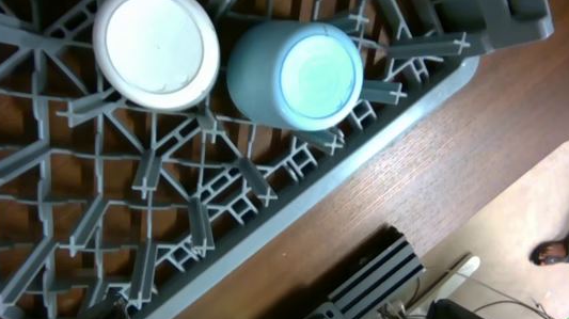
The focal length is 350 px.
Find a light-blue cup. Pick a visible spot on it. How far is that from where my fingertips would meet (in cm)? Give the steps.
Where the fingertips would meet: at (278, 316), depth ~ 9.5 cm
Light-blue cup: at (295, 67), depth ~ 18.3 cm
Ahead = object depth - fingertip depth = 18.3 - 9.5 = 8.8 cm
Right of the fingertips ~ 0.9 cm
Down from the fingertips ~ -9.9 cm
Straight-line distance = sqrt(ahead**2 + right**2 + down**2) = sqrt(8.8**2 + 0.9**2 + (-9.9)**2) = 13.3 cm
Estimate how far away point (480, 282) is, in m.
1.713
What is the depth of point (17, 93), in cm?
22.9
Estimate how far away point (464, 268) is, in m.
1.603
